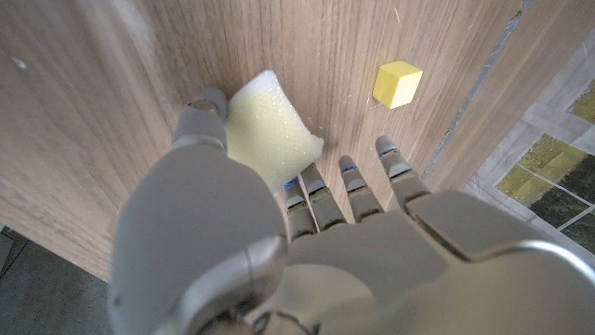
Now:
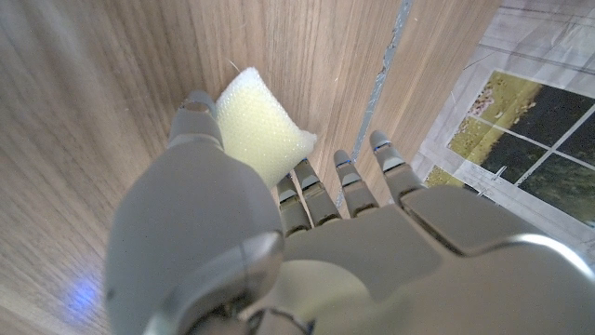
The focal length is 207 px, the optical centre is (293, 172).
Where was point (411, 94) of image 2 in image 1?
[535, 45]
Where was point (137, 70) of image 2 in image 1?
[335, 23]
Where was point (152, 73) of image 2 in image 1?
[342, 25]
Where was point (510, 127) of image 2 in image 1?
out of view
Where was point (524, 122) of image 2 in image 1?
out of view
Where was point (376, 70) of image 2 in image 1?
[509, 16]
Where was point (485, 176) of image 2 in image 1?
out of view
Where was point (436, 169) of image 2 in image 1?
[546, 138]
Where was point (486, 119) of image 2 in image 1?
out of view
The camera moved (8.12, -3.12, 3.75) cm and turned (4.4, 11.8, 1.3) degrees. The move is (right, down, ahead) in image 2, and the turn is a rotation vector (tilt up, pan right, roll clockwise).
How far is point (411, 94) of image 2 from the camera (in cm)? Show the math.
In image 1: (535, 45)
Lens distortion: small, but non-square pixels can throw off triangulation
Estimated depth ~ 32.2 cm
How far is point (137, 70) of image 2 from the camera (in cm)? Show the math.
In image 1: (335, 23)
Lens distortion: small, but non-square pixels can throw off triangulation
Estimated depth ~ 11.2 cm
